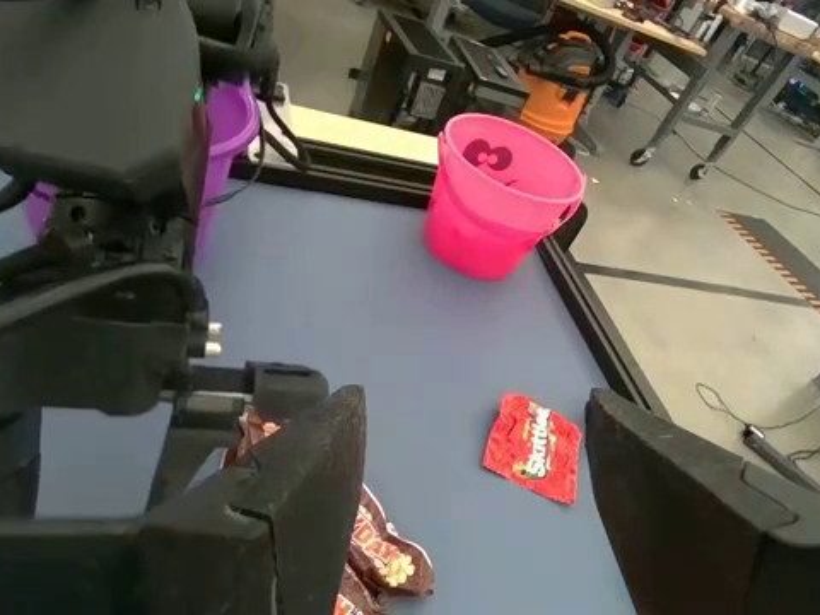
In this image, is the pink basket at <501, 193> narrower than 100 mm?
nope
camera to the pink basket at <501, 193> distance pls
Close to 48.1 cm.
